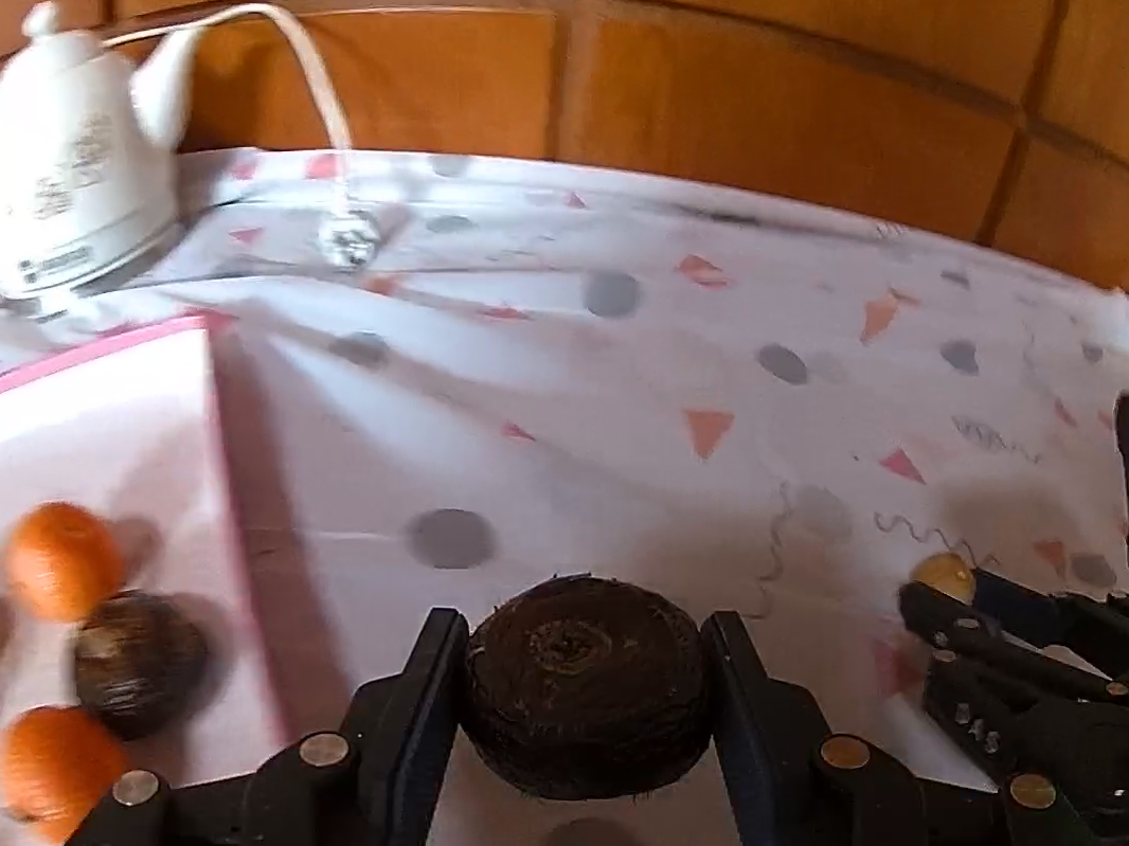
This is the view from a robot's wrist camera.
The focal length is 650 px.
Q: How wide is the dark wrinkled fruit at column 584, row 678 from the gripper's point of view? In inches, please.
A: 1.6 inches
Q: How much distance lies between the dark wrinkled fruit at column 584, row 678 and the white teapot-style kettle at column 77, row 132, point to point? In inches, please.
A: 15.8 inches
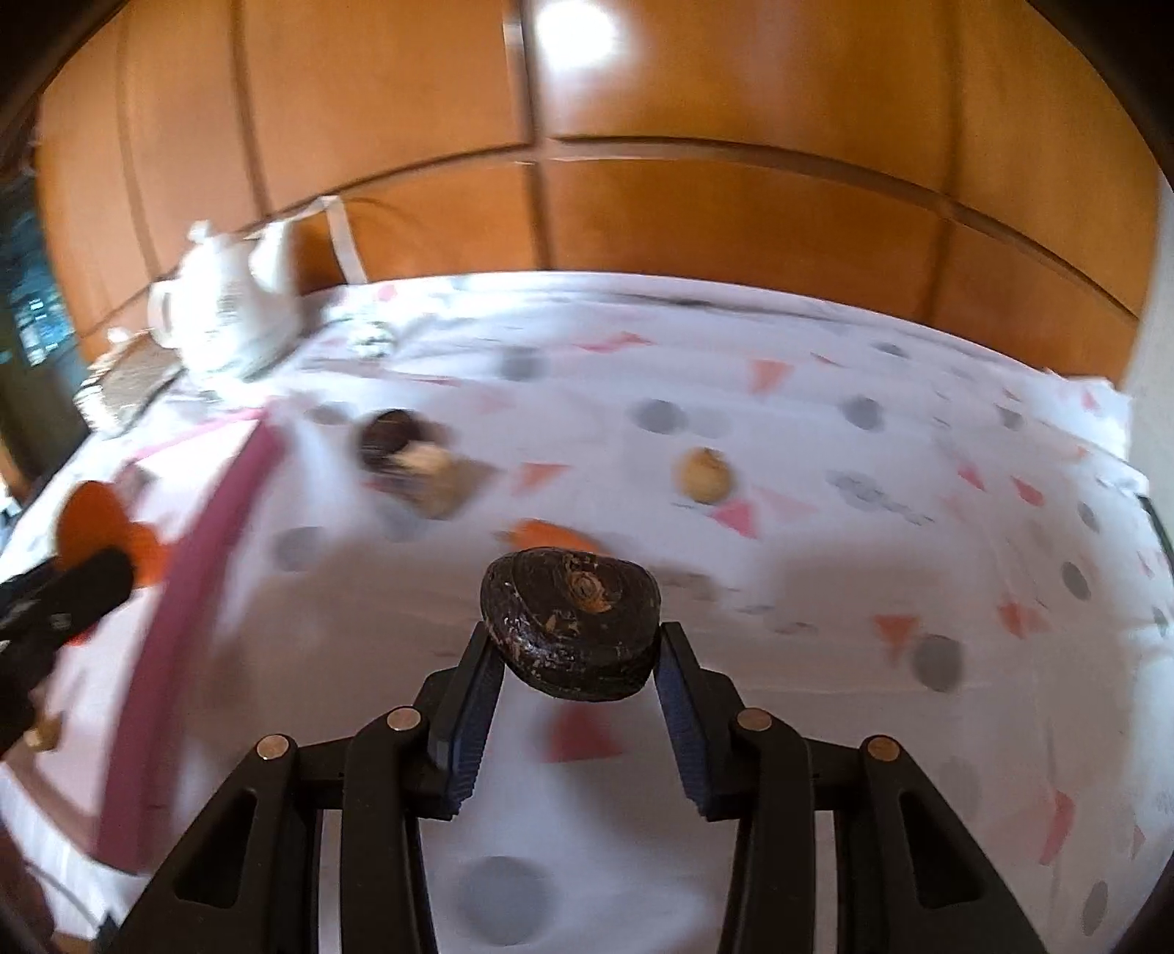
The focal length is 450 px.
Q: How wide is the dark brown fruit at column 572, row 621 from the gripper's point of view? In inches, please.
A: 1.7 inches
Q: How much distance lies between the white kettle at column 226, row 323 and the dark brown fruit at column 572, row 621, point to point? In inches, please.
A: 18.3 inches
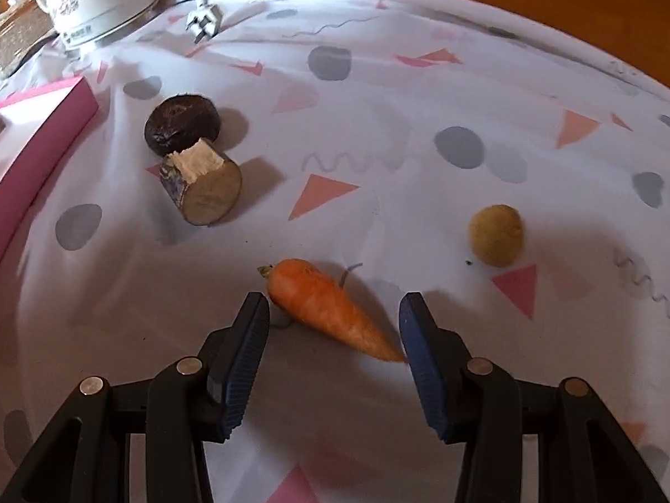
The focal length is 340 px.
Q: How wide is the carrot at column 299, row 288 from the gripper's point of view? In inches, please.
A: 0.6 inches
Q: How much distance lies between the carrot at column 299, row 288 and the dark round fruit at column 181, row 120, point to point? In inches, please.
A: 4.4 inches
